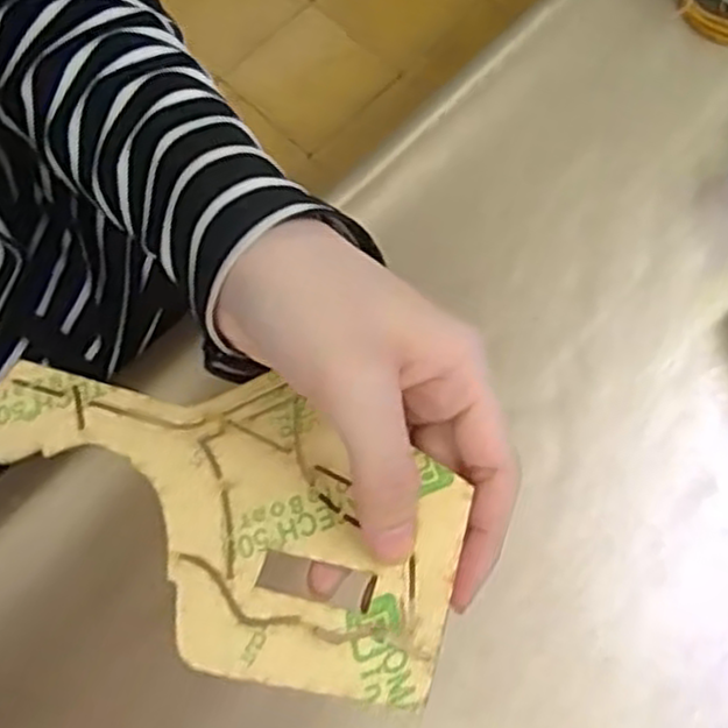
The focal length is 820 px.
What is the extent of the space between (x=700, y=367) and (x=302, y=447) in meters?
0.198

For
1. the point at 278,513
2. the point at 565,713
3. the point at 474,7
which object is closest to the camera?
the point at 278,513

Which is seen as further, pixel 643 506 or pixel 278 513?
pixel 643 506

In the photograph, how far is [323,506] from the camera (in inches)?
10.85

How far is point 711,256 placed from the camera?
38.6 cm

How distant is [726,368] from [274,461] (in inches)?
8.48

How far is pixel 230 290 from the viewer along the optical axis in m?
0.260

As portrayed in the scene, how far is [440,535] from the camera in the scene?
0.868 feet

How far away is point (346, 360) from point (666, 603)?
202 mm

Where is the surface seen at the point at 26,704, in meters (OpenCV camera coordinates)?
(-0.125, 0.126, 0.375)

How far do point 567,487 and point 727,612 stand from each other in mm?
82

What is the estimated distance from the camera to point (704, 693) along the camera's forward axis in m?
0.341

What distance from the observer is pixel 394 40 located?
1.152 m

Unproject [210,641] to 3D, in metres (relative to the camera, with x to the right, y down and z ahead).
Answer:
(-0.041, 0.076, 0.264)

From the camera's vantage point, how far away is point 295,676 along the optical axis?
255 mm

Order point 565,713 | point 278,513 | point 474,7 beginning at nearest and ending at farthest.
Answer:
1. point 278,513
2. point 565,713
3. point 474,7

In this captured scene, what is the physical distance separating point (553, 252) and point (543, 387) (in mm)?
70

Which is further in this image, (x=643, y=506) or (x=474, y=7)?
(x=474, y=7)

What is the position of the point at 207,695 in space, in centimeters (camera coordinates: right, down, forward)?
(-5.7, 12.7, 37.0)

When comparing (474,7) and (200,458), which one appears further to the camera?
(474,7)

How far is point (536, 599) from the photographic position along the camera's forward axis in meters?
0.362

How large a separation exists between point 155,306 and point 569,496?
233mm

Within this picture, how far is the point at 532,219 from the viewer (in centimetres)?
40.5
